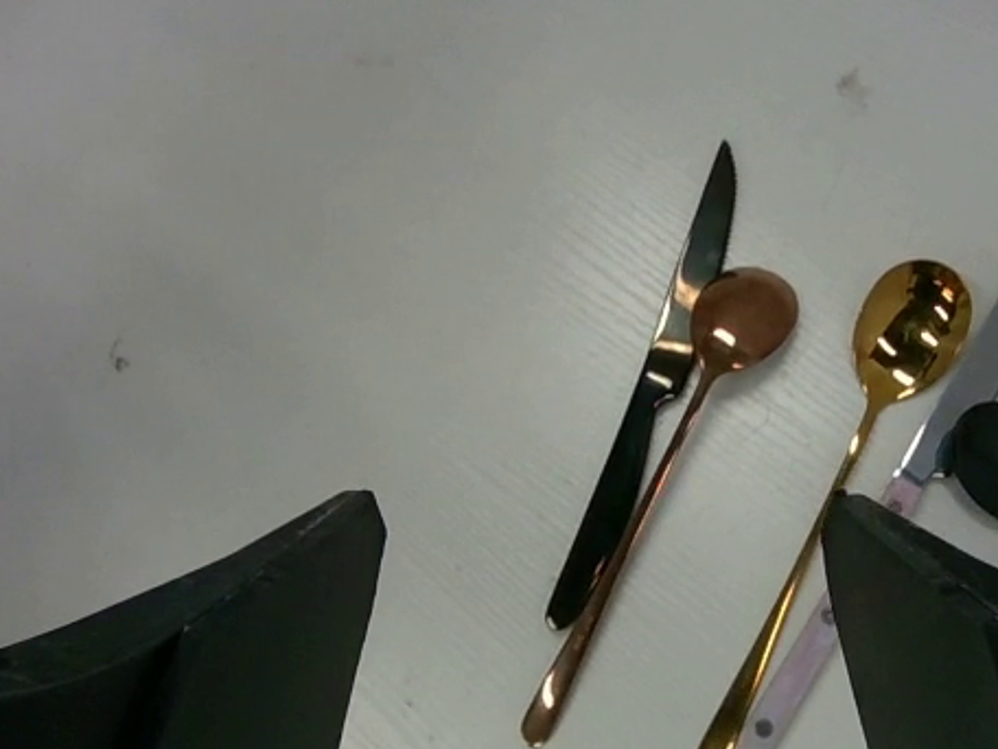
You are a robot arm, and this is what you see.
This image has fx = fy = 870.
1. The gold spoon @ [802, 570] should sit in the middle of the final image. Trimming is not allowed, only adding canvas: which side, right or left?
Right
2. Which direction, right or left as seen in the image, should the silver knife @ [988, 351] be nudged to get it farther from the copper spoon @ [745, 316]?
Right
3. Suppose the robot spins its wrist half a turn around the camera's viewing axis. Would the gold spoon @ [802, 570] then appear left or right of the silver knife @ [988, 351]?
Right
4. If you faced the camera, which of your ears, right or left, would be nearer to the black knife @ [659, 395]?
Left
5. If the gripper must avoid moving toward the copper spoon @ [745, 316], should it shift right or left in the camera image?
Left
6. After a horizontal flip (left swapped with right), which half of the image would the black knife @ [659, 395] be in, right or left?
Left
